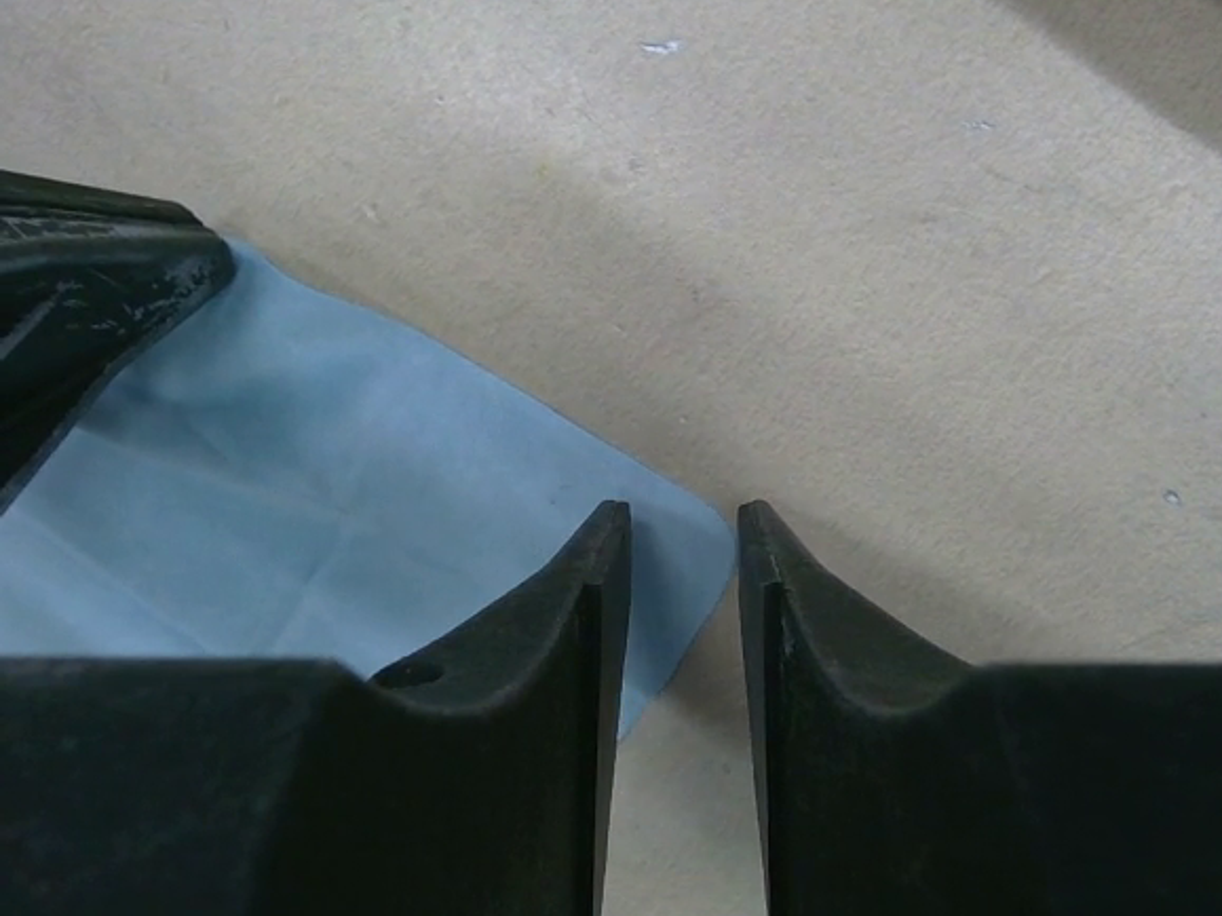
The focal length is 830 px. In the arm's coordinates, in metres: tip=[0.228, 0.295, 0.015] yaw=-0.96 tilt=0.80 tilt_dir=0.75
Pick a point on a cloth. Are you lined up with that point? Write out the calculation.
Cloth: pixel (319, 463)
Spot straight below the gripper: (687, 513)
Offset right in the picture ≈ -0.074 m
Offset up in the picture ≈ 0.008 m
Picture right, in the arm's axes = (cos(yaw), sin(yaw)) = (cos(-0.96), sin(-0.96)) = (0.574, -0.819)
Picture up, in the arm's axes = (-sin(yaw), cos(yaw)) = (0.819, 0.574)
Move = offset right * picture right + offset up * picture up = -0.074 * (0.574, -0.819) + 0.008 * (0.819, 0.574) = (-0.036, 0.065) m
Goal = tip + move = (0.228, 0.295) + (-0.036, 0.065) = (0.192, 0.360) m
Length of the move = sqrt((-0.036)^2 + 0.065^2) = 0.074 m
Lined up (within 0.02 m)? 0.074 >= 0.02, so no
